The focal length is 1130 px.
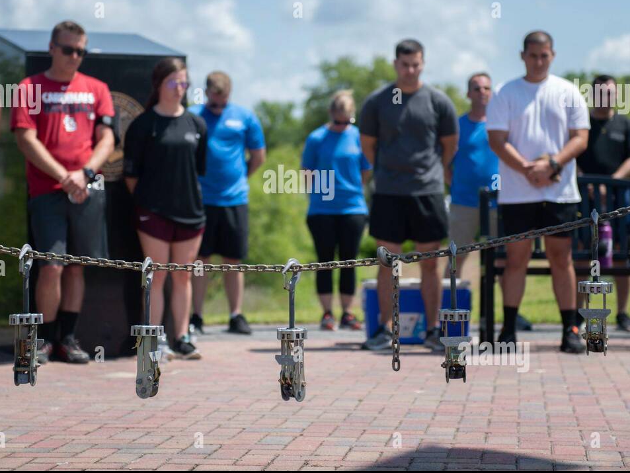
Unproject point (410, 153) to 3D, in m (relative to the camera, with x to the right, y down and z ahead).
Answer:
(0.80, -0.69, 9.37)

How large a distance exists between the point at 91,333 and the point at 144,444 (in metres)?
3.84

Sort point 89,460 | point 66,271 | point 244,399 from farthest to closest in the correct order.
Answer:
point 66,271 → point 244,399 → point 89,460

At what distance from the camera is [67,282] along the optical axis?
8.70m

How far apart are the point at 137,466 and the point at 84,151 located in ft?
13.9

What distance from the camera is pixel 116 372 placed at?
8189 millimetres

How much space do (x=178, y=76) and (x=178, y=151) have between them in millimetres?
593

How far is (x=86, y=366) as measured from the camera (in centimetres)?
851

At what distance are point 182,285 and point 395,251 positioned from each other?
2.00 m

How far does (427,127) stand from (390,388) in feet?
9.27

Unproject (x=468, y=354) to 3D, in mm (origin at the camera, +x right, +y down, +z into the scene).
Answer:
(1264, 975, 9345)

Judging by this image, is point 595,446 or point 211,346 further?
point 211,346

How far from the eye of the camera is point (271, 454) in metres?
5.12

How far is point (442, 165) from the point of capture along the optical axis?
9.64 metres

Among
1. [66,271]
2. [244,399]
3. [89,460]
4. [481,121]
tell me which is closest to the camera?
[89,460]

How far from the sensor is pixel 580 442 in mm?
5407

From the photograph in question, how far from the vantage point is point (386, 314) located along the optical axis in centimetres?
941

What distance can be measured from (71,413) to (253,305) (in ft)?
42.9

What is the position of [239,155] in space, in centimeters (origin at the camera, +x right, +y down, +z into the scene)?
(-72, -77, 1070)

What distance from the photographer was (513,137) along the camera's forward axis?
8.98 meters

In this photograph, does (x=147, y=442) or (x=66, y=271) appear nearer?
(x=147, y=442)

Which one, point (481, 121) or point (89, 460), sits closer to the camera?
point (89, 460)

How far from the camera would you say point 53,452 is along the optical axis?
5.18 meters
